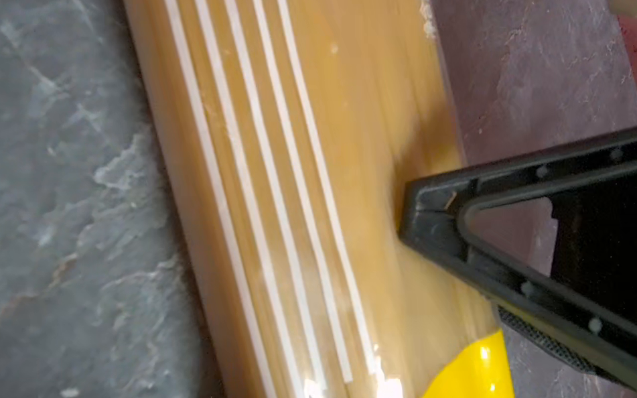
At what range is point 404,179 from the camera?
0.117 m

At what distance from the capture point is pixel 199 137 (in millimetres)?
89

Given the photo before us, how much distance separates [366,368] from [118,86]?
78mm

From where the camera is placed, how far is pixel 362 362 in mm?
96

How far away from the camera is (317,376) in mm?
90

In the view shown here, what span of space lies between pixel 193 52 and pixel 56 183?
0.035 m

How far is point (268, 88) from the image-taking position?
0.096 m

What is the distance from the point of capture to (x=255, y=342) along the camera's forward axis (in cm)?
8.7

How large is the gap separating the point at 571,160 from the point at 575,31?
0.760ft

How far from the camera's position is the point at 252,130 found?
0.304 ft

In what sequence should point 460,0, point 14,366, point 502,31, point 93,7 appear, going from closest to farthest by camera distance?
point 14,366
point 93,7
point 460,0
point 502,31

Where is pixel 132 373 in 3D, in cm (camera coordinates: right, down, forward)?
(-3.8, 3.3, 8.9)

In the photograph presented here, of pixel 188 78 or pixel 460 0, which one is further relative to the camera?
pixel 460 0

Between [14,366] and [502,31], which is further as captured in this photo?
[502,31]

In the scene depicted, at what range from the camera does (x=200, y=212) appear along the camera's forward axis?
9.0 centimetres

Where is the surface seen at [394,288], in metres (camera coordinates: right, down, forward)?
(0.018, 0.020, 0.106)

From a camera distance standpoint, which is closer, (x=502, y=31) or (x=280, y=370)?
(x=280, y=370)

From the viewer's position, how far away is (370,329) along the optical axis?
9.8cm

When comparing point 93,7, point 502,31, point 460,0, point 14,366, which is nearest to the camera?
point 14,366

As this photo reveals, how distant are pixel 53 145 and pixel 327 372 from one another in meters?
0.068

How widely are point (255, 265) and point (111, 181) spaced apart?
35mm

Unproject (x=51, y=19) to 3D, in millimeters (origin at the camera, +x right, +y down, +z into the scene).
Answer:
(-53, -33, 93)

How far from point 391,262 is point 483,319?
0.041m
